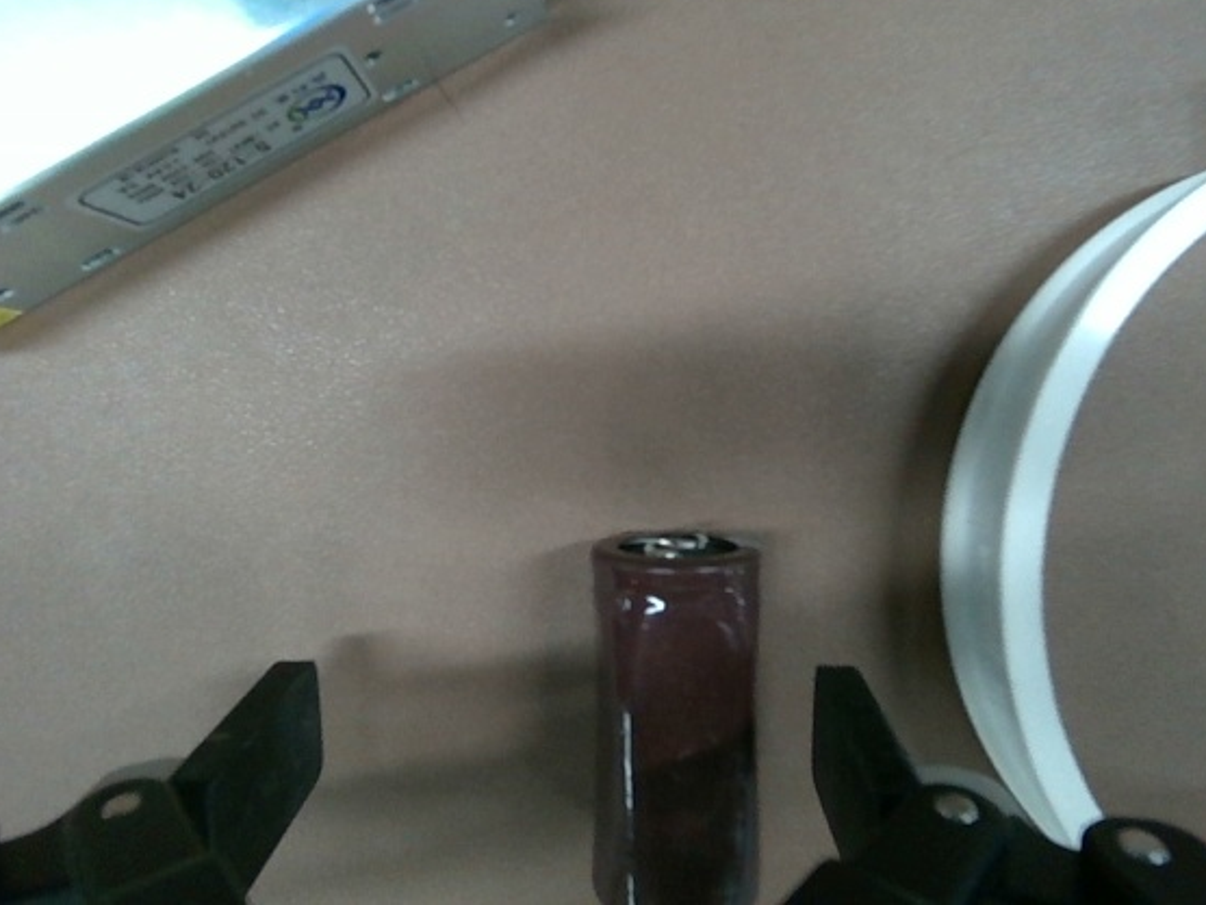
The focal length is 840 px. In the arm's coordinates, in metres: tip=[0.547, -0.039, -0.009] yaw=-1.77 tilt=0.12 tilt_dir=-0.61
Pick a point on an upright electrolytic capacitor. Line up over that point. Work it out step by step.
Upright electrolytic capacitor: pixel (675, 712)
Going straight down, the gripper lands at: (565, 711)
Offset right in the picture: about 0.019 m
Offset up in the picture: about 0.008 m
Picture right, in the arm's axes = (cos(yaw), sin(yaw)) = (cos(-1.77), sin(-1.77)) = (-0.198, -0.980)
Picture up, in the arm's axes = (-sin(yaw), cos(yaw)) = (0.980, -0.198)
Move = offset right * picture right + offset up * picture up = 0.019 * (-0.198, -0.980) + 0.008 * (0.980, -0.198) = (0.004, -0.020) m
Goal = tip + move = (0.547, -0.039) + (0.004, -0.020) = (0.551, -0.059) m
Distance to move = sqrt(0.004^2 + (-0.020)^2) = 0.02040 m
Lined up before moving (within 0.02 m)? 0.02040 >= 0.02, so no
